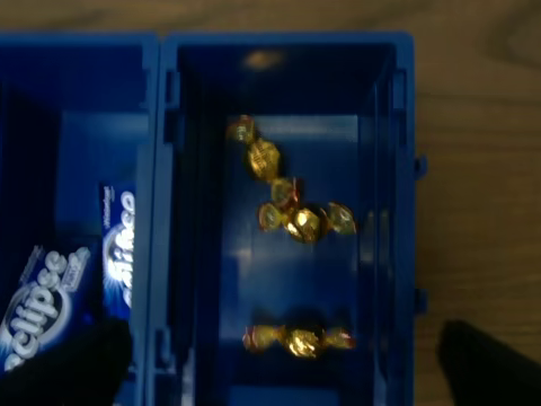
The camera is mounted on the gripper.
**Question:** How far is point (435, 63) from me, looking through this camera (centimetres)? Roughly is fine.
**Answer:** roughly 22 centimetres

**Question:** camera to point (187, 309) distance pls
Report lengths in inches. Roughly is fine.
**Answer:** roughly 6 inches

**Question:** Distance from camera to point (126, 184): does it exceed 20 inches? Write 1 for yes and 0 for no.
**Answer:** 0

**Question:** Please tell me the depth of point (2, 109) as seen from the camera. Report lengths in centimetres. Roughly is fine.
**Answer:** roughly 19 centimetres

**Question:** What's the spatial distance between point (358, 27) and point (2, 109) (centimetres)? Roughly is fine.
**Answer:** roughly 20 centimetres

